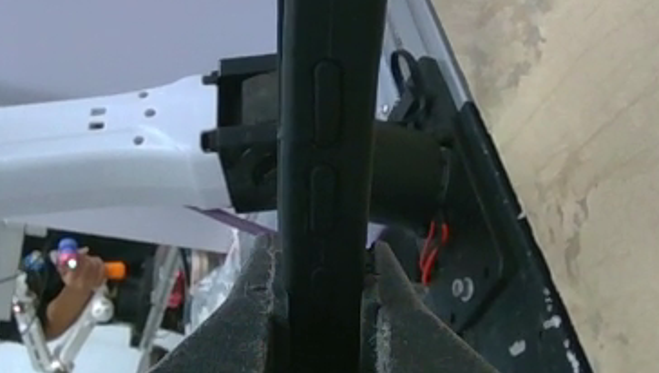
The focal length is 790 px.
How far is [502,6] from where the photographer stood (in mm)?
477

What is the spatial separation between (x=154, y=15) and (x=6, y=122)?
30.8 centimetres

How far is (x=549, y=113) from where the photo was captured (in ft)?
1.35

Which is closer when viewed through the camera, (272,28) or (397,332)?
(397,332)

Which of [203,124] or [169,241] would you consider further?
[169,241]

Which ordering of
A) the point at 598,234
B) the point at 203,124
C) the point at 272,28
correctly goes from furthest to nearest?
the point at 272,28, the point at 203,124, the point at 598,234

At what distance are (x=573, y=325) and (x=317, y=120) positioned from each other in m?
0.31

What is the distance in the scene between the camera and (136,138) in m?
0.42

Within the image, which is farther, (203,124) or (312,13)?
(203,124)

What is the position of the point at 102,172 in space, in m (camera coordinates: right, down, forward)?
(-0.122, -0.007, 0.425)

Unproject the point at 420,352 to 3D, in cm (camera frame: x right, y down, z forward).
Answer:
(1.0, 1.9, 9.0)

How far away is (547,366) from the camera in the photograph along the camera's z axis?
0.37m

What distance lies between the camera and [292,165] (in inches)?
3.91

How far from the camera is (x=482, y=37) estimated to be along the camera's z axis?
1.623ft

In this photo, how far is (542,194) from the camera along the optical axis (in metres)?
0.41

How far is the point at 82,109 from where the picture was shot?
436 millimetres

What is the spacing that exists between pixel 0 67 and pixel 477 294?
522mm

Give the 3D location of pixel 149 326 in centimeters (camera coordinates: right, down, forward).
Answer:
(-38.9, 30.2, 170.4)

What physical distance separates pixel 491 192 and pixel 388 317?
1.164ft

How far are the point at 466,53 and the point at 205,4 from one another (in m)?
0.29

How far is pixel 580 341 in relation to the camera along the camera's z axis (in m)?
0.36

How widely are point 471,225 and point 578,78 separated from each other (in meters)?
0.10

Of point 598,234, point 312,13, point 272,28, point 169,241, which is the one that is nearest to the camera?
point 312,13
